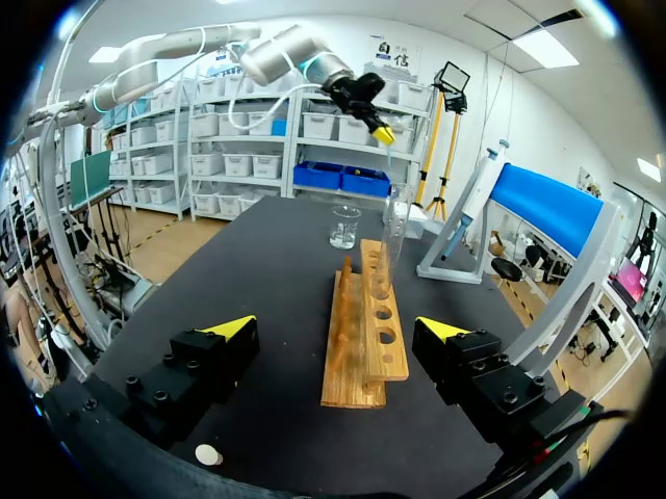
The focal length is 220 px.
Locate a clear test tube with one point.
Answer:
(393, 222)

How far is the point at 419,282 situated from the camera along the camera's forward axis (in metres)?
0.416

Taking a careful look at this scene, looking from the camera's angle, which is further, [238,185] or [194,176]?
[238,185]

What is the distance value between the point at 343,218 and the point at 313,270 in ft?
0.421

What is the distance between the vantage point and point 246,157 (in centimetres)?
188.3

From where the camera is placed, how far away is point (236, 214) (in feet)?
6.868

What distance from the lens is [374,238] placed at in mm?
576

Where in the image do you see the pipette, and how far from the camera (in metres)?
[482,191], 0.283 metres

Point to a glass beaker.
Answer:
(346, 225)

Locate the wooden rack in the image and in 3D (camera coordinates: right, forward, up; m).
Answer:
(364, 332), at (0.026, 0.195, -0.084)

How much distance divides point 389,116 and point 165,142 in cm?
240.4

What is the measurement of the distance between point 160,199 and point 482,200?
3207 mm

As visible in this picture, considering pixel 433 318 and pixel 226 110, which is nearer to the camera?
pixel 433 318

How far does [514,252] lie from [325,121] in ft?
8.413

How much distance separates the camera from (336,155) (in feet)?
7.454

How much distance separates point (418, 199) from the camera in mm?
1791

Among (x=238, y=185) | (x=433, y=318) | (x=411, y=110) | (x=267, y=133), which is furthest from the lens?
(x=238, y=185)

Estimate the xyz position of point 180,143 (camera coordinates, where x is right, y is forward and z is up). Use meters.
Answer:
(-1.828, 1.883, 1.158)

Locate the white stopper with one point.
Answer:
(208, 453)

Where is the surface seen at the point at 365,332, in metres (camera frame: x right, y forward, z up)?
(0.026, 0.190, -0.082)

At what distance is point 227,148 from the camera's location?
7.436ft

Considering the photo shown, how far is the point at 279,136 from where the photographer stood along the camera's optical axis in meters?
1.759
